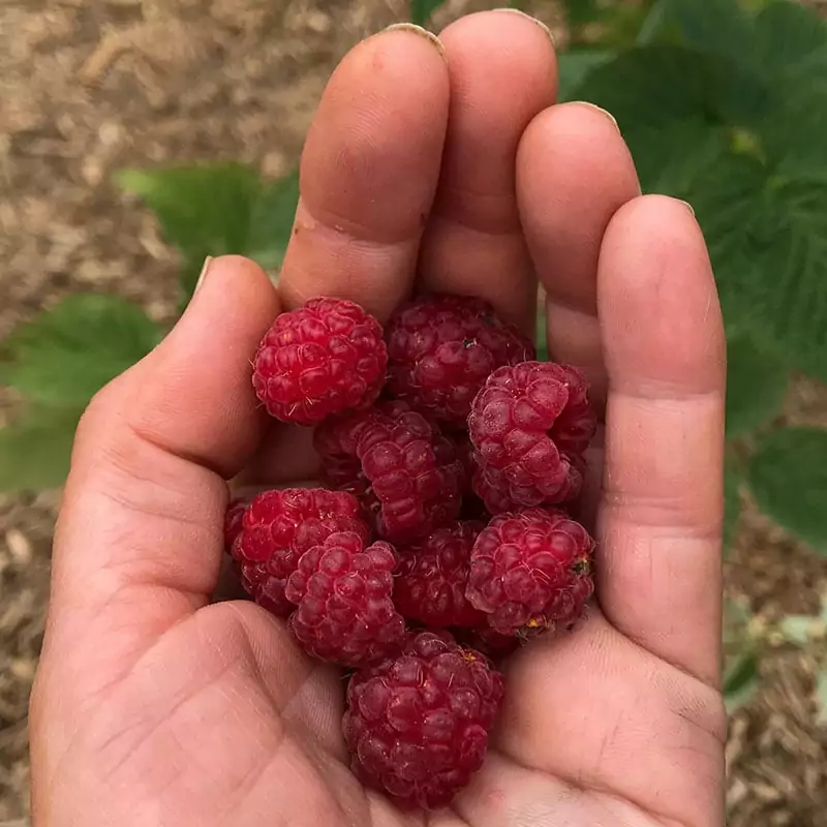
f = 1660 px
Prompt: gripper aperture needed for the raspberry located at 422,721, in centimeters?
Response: Looks like 1.9 centimetres.

